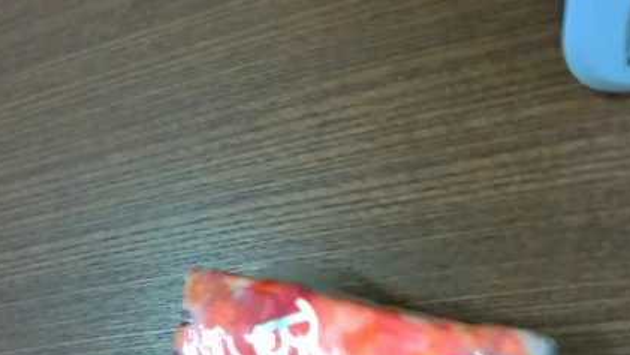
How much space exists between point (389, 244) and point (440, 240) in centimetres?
1.3

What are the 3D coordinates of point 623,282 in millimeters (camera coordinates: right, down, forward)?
(66, 22, 98)

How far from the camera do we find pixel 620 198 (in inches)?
4.08

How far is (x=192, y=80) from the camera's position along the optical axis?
164mm

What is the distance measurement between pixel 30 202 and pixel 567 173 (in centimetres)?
16.7

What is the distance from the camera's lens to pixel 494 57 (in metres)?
0.127

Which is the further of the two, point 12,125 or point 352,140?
point 12,125

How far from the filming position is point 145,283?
0.142 metres

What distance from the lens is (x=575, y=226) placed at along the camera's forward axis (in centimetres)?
10.5

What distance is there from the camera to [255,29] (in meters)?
0.161

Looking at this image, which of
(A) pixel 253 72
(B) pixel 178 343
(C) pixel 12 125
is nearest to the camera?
(B) pixel 178 343

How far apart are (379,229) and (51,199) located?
114mm

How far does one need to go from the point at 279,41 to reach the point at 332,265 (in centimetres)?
7.5

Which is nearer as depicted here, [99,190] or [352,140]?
[352,140]

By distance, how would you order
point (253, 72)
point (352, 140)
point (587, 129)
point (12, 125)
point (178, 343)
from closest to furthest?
point (178, 343), point (587, 129), point (352, 140), point (253, 72), point (12, 125)

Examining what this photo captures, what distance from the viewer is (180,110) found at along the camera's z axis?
0.527 ft

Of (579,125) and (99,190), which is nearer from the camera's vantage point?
(579,125)

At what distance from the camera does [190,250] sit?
140 millimetres

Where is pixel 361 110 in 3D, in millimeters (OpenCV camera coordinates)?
(13, -19, 136)

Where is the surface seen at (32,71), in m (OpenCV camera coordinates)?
(-0.108, -0.041, 0.196)

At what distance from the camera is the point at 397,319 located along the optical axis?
77 mm

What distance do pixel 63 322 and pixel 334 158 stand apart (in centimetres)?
9.5
